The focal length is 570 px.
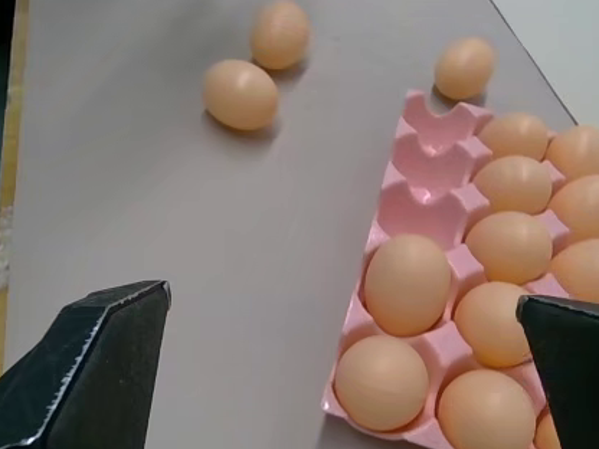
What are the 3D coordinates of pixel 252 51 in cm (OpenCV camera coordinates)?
(-3.1, -11.6, 39.3)

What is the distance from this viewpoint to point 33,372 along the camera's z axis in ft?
0.206

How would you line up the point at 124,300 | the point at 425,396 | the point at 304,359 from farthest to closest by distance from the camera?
the point at 304,359 > the point at 425,396 > the point at 124,300

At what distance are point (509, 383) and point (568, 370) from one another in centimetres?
15.5

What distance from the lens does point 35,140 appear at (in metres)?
0.337

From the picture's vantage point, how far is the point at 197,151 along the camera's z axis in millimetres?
347

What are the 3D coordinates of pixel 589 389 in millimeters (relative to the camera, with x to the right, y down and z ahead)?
(42, 24, 79)

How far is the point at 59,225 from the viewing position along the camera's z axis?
0.980 feet

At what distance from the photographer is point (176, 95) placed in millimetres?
379

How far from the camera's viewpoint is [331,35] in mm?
451

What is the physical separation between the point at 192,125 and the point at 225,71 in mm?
41

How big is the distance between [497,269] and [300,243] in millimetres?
104

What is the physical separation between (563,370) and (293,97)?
33.0 cm

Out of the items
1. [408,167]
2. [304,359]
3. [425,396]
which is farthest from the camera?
[408,167]

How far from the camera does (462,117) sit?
36.6 cm

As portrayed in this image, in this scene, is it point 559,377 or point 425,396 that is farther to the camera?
point 425,396

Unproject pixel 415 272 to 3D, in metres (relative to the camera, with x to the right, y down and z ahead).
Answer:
(0.052, 0.021, 0.252)

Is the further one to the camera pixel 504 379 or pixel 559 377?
pixel 504 379

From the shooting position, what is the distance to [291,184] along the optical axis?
13.44 inches

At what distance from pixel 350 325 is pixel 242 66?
179 millimetres

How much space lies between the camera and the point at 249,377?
0.256 meters

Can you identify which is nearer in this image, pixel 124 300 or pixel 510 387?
pixel 124 300

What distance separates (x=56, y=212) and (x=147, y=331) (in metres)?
0.242
